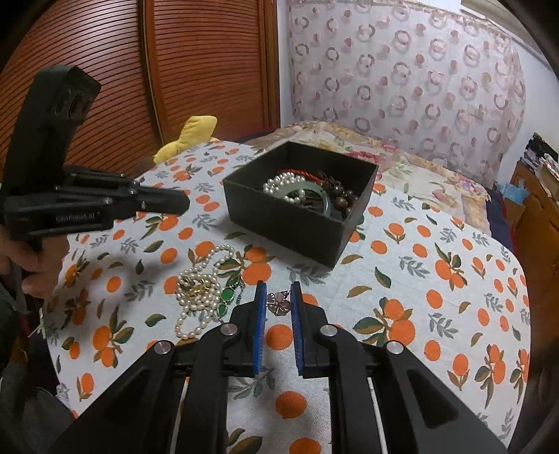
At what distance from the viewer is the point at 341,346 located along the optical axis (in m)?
0.067

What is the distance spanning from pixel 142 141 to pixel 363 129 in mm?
1855

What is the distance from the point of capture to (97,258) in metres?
0.208

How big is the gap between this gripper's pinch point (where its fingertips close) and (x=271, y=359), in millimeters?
55

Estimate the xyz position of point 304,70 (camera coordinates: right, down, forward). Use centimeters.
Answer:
(26.4, -164.3, 165.4)

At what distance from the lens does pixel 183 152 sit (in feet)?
1.364

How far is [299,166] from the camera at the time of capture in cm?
28.5

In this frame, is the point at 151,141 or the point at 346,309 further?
the point at 151,141

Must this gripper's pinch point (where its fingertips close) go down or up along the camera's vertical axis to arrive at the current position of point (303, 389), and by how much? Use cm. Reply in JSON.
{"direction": "down", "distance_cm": 7.0}

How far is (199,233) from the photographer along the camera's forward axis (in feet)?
0.771

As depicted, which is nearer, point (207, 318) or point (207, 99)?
point (207, 318)

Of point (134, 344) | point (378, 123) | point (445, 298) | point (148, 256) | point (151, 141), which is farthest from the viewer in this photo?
point (378, 123)

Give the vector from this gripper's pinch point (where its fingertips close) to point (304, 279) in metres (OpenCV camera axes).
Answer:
(0.023, 0.002, 0.059)

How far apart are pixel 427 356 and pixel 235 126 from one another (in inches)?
47.91

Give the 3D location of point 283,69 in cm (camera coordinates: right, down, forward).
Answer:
(5.0, -167.5, 168.7)

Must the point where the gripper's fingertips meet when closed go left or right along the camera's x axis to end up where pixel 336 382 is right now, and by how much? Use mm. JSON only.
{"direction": "right", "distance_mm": 17}

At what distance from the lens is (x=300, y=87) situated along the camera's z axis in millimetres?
1812

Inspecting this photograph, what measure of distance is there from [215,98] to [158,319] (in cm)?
104.0

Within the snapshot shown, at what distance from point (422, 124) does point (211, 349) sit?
2108mm

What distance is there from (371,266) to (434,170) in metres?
1.166

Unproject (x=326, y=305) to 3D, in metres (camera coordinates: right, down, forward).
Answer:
(0.040, 0.058, 0.169)

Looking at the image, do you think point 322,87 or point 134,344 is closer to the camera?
point 134,344

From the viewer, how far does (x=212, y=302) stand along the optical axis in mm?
171

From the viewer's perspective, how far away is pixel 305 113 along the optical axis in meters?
1.993

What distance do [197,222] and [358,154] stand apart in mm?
1057

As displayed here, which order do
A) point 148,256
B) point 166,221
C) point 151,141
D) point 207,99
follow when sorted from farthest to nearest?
point 207,99
point 151,141
point 166,221
point 148,256

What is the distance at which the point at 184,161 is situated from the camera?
0.382 metres
